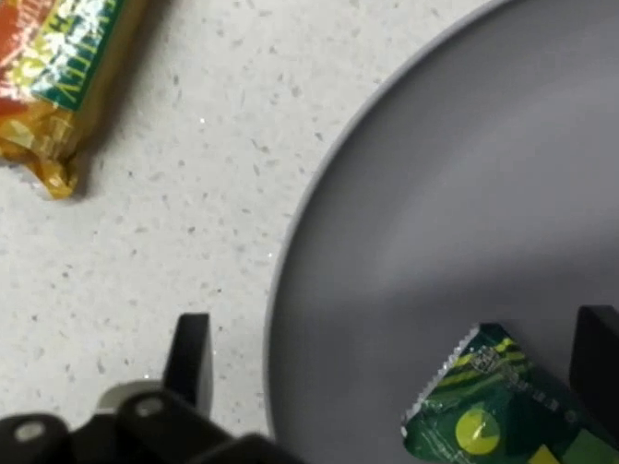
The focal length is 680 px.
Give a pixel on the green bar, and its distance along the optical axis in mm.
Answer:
(481, 423), 221 mm

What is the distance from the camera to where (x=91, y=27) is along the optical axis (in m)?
0.208

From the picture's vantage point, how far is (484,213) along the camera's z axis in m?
0.228

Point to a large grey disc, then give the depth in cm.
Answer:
[555, 120], 22.3 cm

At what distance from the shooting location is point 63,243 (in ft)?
0.785

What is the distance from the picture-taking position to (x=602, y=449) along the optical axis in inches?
8.76

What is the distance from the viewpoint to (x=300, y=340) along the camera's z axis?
236mm

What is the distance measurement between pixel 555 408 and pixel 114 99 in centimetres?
17.9

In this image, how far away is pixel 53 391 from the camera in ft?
0.810

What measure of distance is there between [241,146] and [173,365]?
0.383ft

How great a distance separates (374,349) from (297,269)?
0.039 meters

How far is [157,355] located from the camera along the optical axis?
0.795ft

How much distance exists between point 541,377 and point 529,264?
38mm

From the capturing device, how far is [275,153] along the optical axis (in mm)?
231

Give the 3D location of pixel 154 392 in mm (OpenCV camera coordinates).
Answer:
(-27, 28, 116)

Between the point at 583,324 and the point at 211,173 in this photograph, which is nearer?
the point at 583,324

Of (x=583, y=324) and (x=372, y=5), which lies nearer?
(x=583, y=324)

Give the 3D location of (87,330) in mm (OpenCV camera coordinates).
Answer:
(-82, 36, 243)
